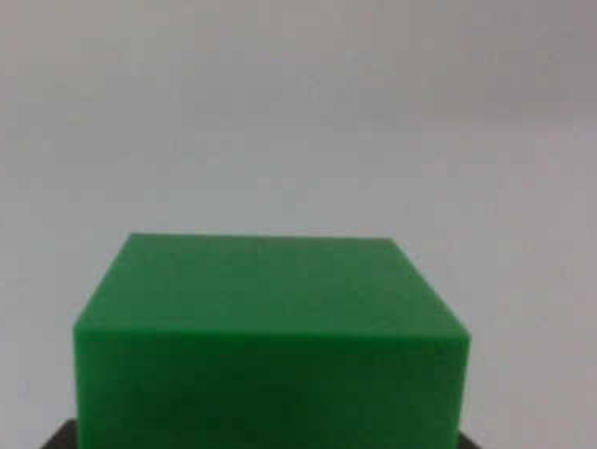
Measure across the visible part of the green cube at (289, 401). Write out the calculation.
True size ≈ 5.4 cm
Opposite edges: (78, 401), (460, 401)
Size in the image = 460 - 78 = 382 px
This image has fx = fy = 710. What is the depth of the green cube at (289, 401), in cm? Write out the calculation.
Depth = focal length · true size / size in the image = 710 · 5.4 / 382 = 10.0 cm
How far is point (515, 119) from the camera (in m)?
0.225
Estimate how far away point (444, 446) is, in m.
0.101
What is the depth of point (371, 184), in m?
0.233
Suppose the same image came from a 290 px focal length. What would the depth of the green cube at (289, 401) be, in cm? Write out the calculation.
Depth = focal length · true size / size in the image = 290 · 5.4 / 382 = 4.1 cm
